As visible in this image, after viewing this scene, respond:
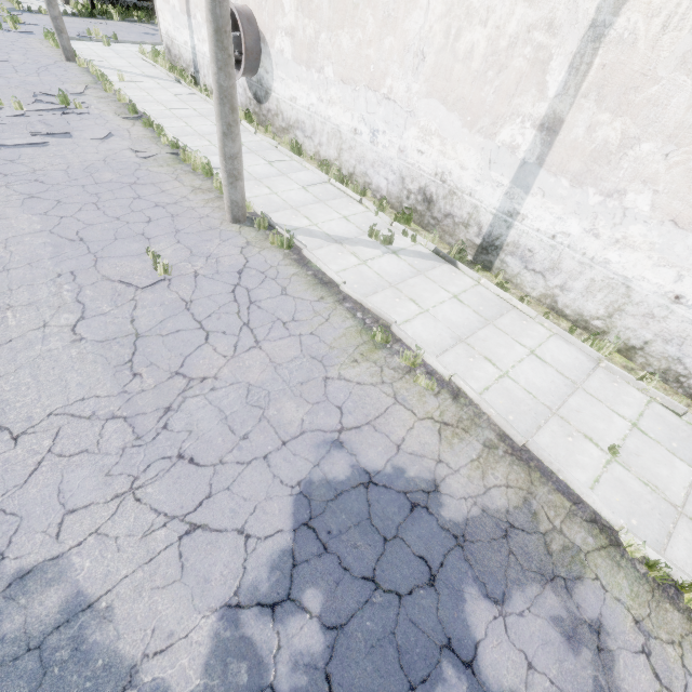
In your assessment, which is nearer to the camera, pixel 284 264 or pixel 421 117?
pixel 284 264

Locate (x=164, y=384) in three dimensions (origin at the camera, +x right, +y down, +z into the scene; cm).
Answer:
(-273, 58, 522)

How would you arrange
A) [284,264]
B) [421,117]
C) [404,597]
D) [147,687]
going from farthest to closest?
[421,117]
[284,264]
[404,597]
[147,687]

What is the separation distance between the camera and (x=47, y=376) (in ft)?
16.5

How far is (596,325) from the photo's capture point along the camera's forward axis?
7379 mm

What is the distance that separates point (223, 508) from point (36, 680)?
193 cm

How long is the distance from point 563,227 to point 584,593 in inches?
251

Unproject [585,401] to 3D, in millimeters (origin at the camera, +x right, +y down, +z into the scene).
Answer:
(4286, 996, 6191)

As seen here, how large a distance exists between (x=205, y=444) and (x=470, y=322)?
552cm

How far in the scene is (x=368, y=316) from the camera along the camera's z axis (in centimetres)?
695

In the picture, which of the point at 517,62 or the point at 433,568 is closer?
the point at 433,568

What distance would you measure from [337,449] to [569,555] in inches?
126

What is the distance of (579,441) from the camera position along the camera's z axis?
5574mm

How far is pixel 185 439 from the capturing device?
184 inches

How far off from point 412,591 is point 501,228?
7556 mm

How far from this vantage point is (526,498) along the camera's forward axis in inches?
188

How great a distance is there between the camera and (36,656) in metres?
3.11

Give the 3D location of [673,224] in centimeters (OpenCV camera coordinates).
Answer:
(554, -206, 586)

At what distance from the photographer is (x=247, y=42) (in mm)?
11867

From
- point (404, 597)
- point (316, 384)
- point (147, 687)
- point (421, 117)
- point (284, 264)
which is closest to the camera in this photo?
point (147, 687)

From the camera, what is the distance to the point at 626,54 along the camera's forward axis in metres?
5.52

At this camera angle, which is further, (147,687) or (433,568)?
(433,568)

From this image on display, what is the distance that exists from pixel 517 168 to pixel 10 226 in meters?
10.8
